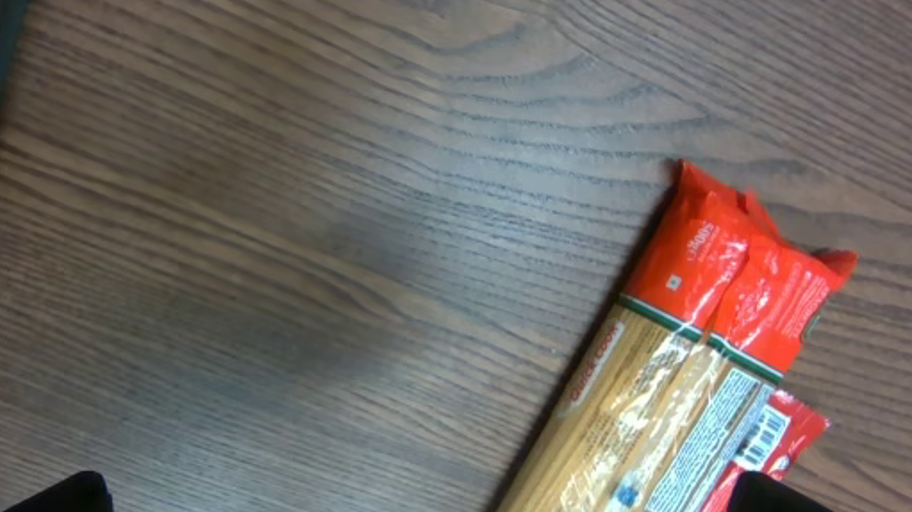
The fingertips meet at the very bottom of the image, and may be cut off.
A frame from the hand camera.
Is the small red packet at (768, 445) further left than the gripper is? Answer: No
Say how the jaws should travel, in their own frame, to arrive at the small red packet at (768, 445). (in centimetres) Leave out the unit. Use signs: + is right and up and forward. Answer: [18.0, -12.0, 15.6]
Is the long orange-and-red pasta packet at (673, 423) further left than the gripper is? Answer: No
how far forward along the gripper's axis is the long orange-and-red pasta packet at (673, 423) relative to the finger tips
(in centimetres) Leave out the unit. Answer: 13.3
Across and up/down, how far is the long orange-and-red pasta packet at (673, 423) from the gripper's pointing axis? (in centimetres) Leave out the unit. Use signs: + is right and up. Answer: [11.6, -8.8]
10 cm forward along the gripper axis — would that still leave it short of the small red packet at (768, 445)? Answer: Yes
